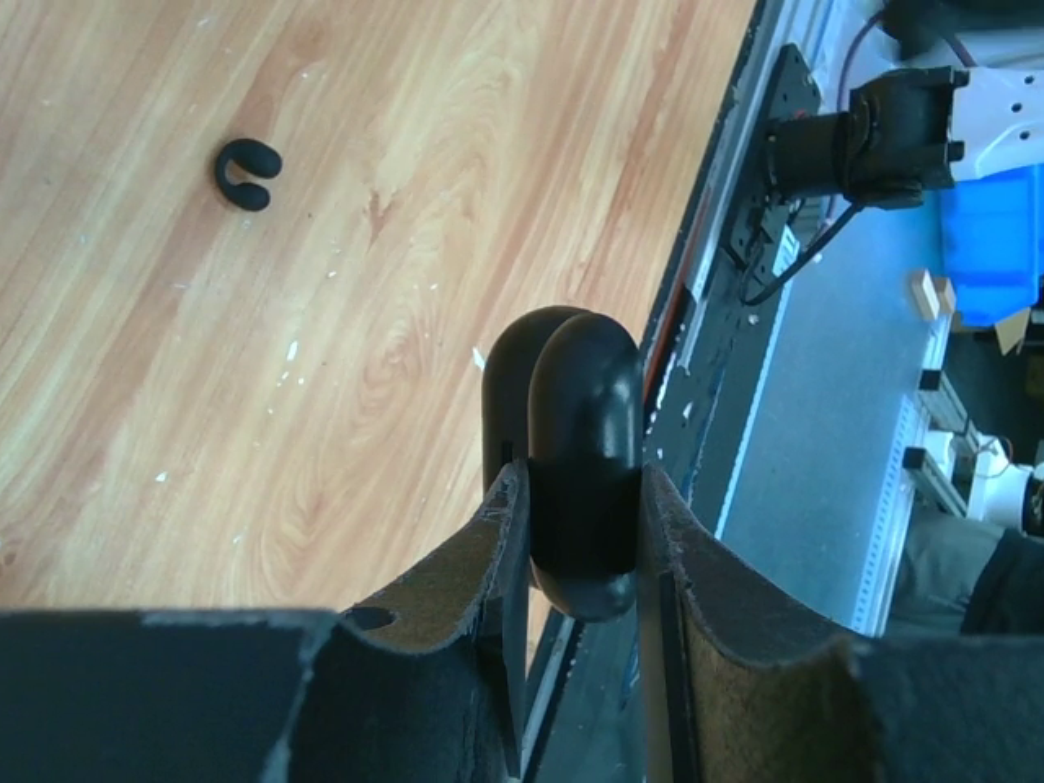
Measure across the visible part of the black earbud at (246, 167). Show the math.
Physical span ≈ 2.6 cm
Opposite edges: (234, 204), (256, 141)
Span in pixels = √((256 - 234)² + (204 - 141)²) = 67 px
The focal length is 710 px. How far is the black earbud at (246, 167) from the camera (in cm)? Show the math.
Distance = focal length × physical span / span in pixels = 710 × 2.6 / 67 = 27.6 cm
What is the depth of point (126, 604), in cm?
26.0
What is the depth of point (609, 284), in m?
0.449
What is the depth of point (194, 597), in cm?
27.8
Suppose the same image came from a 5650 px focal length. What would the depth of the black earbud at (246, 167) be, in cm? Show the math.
Distance = focal length × physical span / span in pixels = 5650 × 2.6 / 67 = 219.3 cm
